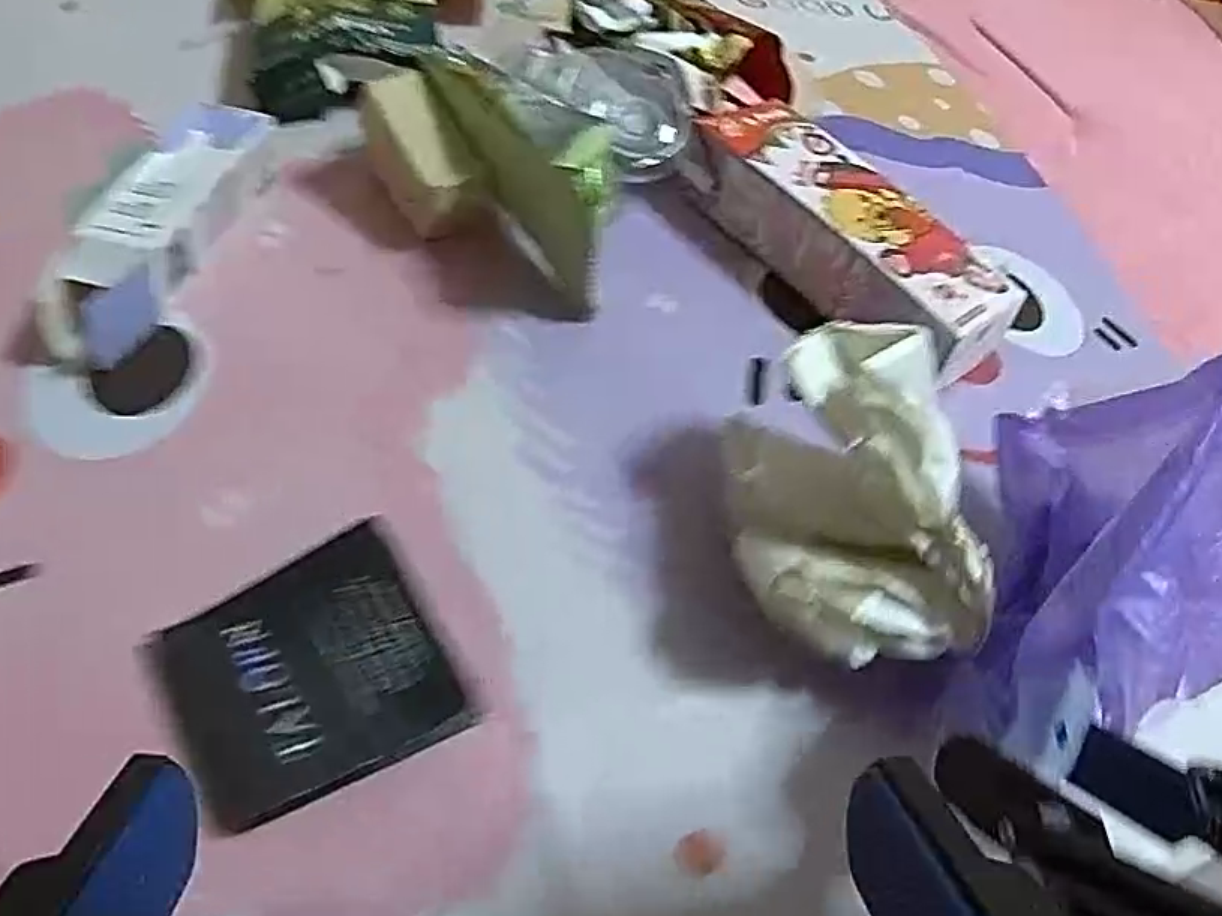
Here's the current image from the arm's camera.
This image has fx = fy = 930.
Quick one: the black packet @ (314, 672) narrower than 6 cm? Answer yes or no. no
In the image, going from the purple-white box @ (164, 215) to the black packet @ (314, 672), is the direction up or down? down
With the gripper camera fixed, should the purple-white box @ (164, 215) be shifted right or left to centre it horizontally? right
